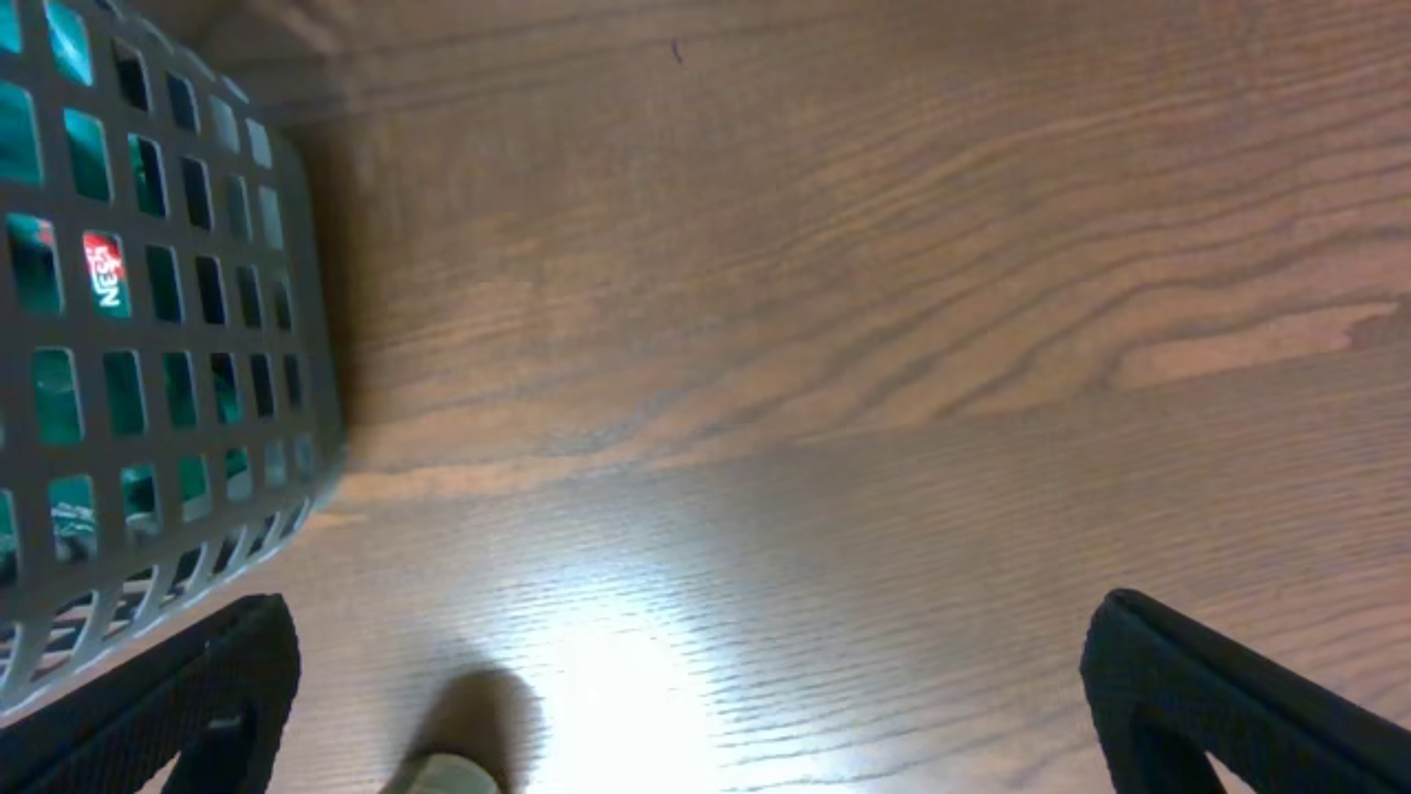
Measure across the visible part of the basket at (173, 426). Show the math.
Physical span ≈ 20.3 cm
Edges: (171, 43), (171, 614)
Span in pixels = 614 − 43 = 571 px
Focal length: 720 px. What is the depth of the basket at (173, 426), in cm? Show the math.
Distance from the camera = focal length × physical span / span in pixels = 720 × 20.3 / 571 = 25.6 cm
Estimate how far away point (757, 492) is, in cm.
34.2
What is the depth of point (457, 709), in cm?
36.2
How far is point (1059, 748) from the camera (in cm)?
33.4
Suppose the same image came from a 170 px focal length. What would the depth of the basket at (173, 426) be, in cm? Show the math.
Distance from the camera = focal length × physical span / span in pixels = 170 × 20.3 / 571 = 6.0 cm
